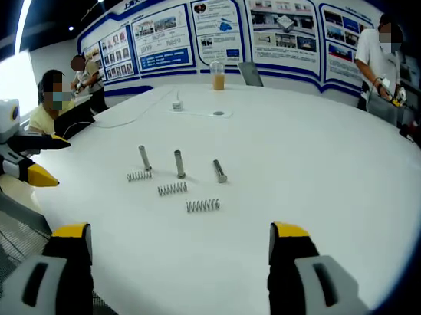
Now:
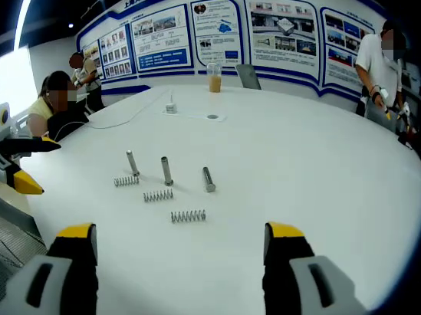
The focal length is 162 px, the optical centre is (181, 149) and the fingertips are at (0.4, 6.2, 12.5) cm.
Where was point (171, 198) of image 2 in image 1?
[184, 190]
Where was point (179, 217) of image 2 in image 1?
[194, 206]
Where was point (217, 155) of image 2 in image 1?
[226, 150]
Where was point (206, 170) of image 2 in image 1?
[217, 162]
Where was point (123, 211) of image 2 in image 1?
[138, 205]
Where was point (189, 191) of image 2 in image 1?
[201, 183]
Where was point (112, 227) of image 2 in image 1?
[124, 221]
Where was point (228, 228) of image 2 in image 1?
[241, 215]
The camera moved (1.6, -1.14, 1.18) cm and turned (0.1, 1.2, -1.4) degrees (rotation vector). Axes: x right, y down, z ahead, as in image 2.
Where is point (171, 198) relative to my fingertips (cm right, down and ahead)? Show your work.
Same point in image 1: (184, 190)
Lens distortion: small
Corrected for the turn = (184, 190) rotated by (-0.1, -1.2, 1.4) degrees = (180, 190)
Disparity in x = 180 - 171 = 9 px, too small to triangulate
Estimated depth ≈ 27.0 cm
Right of the camera ≈ -1.8 cm
Down from the camera ≈ 8.4 cm
From the fingertips = (right, down, depth) - fingertips = (-1.8, 8.4, 27.0) - (0.4, 6.2, 12.5) = (-2.2, 2.2, 14.5) cm
Is that point where the fingertips would close? no
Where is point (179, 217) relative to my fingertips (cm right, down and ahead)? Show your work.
Same point in image 1: (194, 206)
Lens distortion: too large to triangulate
Estimated depth ≈ 22.8 cm
Right of the camera ≈ -0.3 cm
Down from the camera ≈ 10.2 cm
From the fingertips = (right, down, depth) - fingertips = (-0.3, 10.2, 22.8) - (0.4, 6.2, 12.5) = (-0.7, 4.0, 10.3) cm
Is that point where the fingertips would close? no
